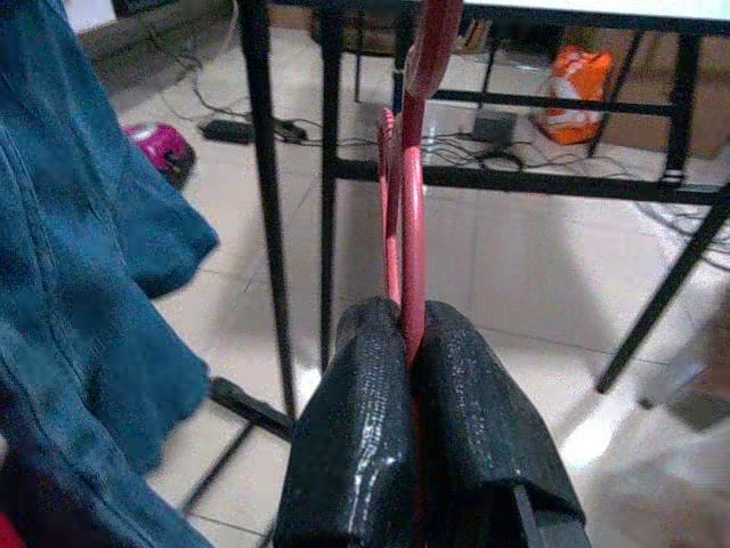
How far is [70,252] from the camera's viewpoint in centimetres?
23.0

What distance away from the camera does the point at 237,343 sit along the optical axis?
0.93m

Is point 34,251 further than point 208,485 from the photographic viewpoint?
No

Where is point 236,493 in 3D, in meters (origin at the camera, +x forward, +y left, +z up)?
(0.719, 0.208, -0.346)

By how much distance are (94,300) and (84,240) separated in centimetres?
3.2

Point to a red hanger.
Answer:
[412,218]

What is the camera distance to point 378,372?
65 millimetres

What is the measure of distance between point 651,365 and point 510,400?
110.0 centimetres

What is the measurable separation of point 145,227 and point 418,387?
0.34 meters

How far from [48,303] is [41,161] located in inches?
2.70

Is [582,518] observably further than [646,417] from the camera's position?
No

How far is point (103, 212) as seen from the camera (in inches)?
10.50

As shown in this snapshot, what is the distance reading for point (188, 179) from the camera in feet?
4.37

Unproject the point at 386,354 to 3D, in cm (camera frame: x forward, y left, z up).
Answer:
(6.9, -0.2, -1.2)

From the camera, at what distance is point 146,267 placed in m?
0.36

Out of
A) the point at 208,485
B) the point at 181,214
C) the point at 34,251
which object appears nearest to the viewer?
the point at 34,251

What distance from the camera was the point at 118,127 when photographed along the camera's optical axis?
1.024 feet

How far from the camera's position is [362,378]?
0.06 meters
